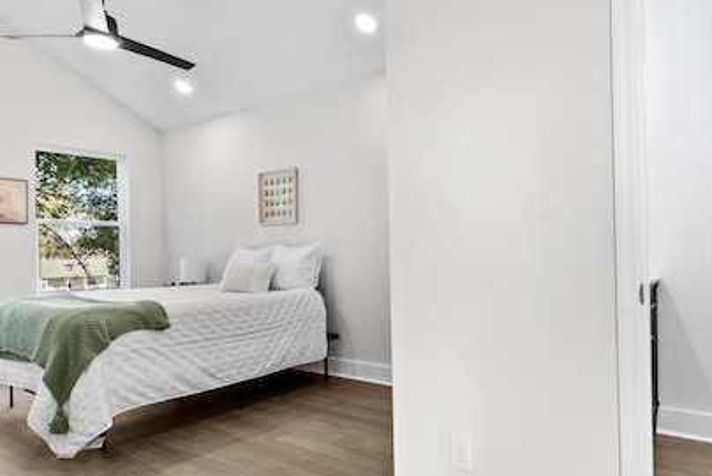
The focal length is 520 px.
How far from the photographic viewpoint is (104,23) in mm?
3141

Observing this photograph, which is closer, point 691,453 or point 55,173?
point 691,453

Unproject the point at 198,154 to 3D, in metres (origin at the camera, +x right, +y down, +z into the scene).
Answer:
(-1.63, -0.87, 5.62)

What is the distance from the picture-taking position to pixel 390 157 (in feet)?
6.50

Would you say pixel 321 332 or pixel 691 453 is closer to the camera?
pixel 691 453

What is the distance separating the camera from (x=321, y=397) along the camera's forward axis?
3793 millimetres

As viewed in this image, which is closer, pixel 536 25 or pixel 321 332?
pixel 536 25

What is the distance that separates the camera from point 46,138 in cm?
508

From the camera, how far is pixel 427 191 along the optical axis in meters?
1.86

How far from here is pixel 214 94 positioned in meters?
5.04

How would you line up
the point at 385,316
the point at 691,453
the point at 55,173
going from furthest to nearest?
the point at 55,173 > the point at 385,316 > the point at 691,453

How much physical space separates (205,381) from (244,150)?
2538 millimetres

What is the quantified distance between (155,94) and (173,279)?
1972 mm

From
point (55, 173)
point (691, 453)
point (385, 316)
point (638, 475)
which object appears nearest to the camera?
point (638, 475)

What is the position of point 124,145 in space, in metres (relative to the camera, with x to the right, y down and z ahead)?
(-2.39, -0.96, 5.66)

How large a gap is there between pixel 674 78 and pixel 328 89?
262cm

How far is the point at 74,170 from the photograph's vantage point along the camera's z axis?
17.7 ft

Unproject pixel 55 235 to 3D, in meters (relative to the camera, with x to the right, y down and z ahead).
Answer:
(-2.85, -0.02, 5.24)

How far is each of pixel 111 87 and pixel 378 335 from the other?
3.65 m

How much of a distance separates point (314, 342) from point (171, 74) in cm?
281

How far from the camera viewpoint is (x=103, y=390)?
2.80 metres

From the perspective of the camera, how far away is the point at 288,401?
374cm

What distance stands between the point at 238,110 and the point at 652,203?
12.5 ft
